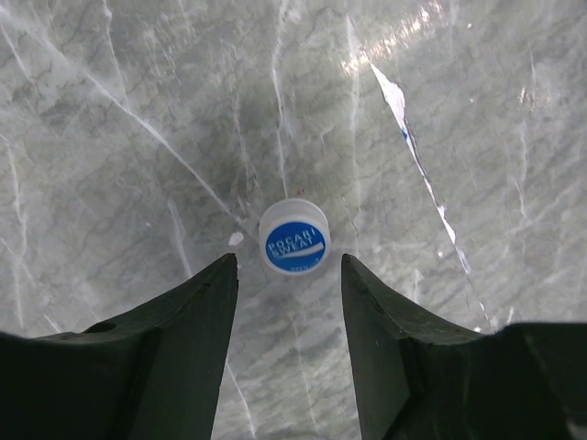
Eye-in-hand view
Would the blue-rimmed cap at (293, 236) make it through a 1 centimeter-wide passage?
No

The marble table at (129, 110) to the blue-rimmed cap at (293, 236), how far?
Around 7.7 centimeters

